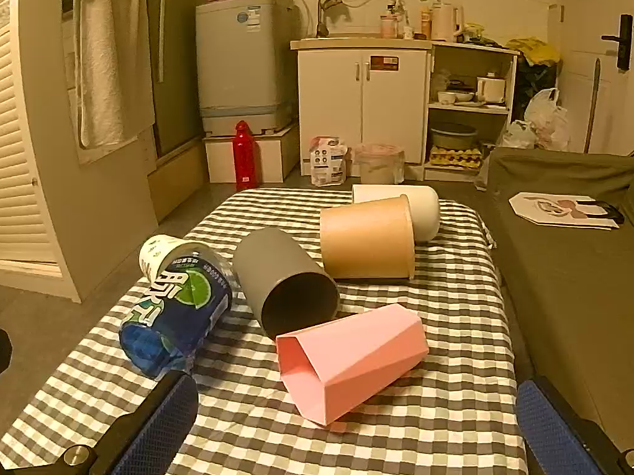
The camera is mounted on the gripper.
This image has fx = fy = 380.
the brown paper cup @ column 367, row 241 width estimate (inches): 3.4
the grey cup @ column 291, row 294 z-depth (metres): 0.346
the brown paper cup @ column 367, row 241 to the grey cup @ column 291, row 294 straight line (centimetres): 8.6
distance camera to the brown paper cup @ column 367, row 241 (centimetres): 36.1
